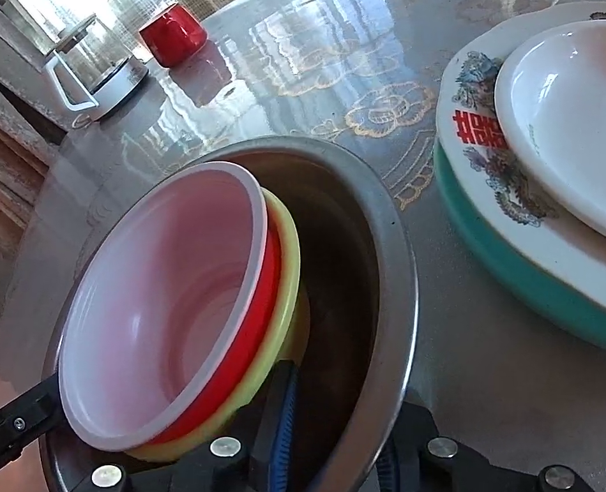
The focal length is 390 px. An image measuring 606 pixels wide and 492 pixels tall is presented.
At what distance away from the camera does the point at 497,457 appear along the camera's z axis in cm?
10.0

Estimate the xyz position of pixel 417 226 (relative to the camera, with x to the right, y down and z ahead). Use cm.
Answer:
(5.0, -0.9, 16.7)

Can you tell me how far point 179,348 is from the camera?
16.7 cm

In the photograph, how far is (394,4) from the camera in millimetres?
330

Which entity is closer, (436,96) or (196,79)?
(436,96)

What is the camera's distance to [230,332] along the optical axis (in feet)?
0.32

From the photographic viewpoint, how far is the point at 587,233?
93 mm

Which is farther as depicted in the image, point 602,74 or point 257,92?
point 257,92

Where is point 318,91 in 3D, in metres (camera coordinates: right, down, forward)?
(0.011, -0.116, 0.279)

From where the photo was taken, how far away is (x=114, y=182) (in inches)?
15.05

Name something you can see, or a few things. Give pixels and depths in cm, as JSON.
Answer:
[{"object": "pale yellow plastic bowl", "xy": [286, 248], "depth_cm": 11.6}, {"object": "teal round dish", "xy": [526, 274], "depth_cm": 9.7}]

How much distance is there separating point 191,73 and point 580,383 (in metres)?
0.53

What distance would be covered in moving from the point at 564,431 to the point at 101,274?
7.71 inches

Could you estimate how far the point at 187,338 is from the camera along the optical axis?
0.554 ft

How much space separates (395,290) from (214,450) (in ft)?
0.18

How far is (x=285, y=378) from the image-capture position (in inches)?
3.93

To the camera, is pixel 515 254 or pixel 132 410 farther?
pixel 132 410

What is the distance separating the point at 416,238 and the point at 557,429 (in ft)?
0.32
